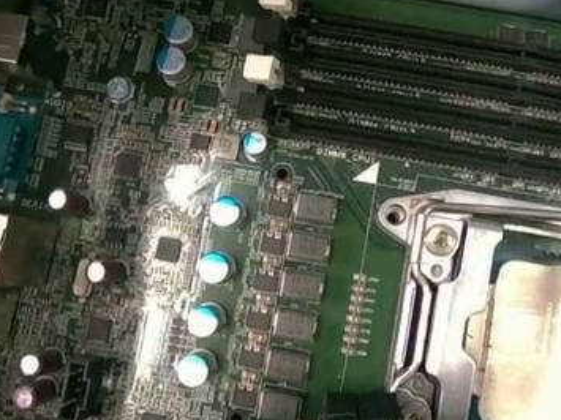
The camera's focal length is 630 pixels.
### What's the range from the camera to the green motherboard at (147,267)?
0.176 metres

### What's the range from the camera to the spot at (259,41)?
0.161 metres

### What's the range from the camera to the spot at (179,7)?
0.183 metres

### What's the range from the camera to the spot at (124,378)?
0.173 metres

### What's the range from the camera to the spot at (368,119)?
0.174 metres

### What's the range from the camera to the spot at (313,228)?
0.170 metres

